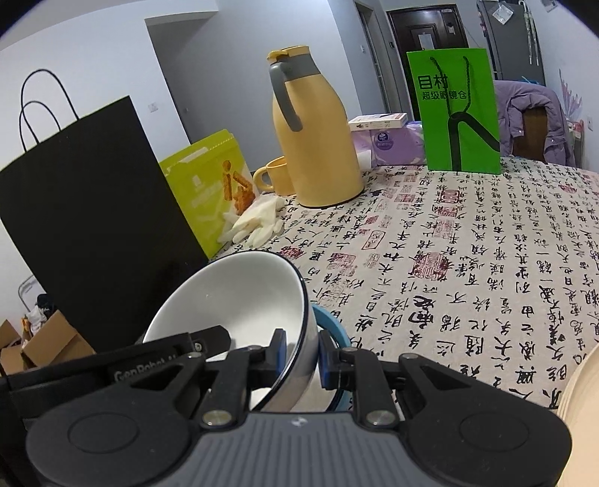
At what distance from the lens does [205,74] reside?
2871 millimetres

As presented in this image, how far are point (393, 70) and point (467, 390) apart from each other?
14.983 ft

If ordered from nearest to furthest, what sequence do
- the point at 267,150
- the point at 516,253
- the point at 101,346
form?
the point at 516,253 < the point at 101,346 < the point at 267,150

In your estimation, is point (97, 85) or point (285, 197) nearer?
point (285, 197)

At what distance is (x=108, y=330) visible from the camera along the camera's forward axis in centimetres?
32.9

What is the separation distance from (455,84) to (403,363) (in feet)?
1.881

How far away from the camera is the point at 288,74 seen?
39.2 cm

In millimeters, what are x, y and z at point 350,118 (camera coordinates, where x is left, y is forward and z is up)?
(-506, 2507, 1544)

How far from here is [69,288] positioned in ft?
0.912

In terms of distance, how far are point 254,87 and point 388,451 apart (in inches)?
138.63

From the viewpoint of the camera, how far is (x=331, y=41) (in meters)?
2.016

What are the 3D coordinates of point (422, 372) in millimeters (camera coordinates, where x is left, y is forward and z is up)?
(-37, 75, -31)

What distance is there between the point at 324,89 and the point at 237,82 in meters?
3.190

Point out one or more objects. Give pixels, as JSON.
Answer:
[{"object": "blue bowl", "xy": [331, 326]}, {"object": "cream plate", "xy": [580, 408]}]

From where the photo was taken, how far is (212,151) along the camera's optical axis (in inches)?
19.20

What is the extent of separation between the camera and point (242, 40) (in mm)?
2353

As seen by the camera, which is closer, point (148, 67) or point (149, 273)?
point (149, 273)

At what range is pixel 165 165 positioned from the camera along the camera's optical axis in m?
0.401
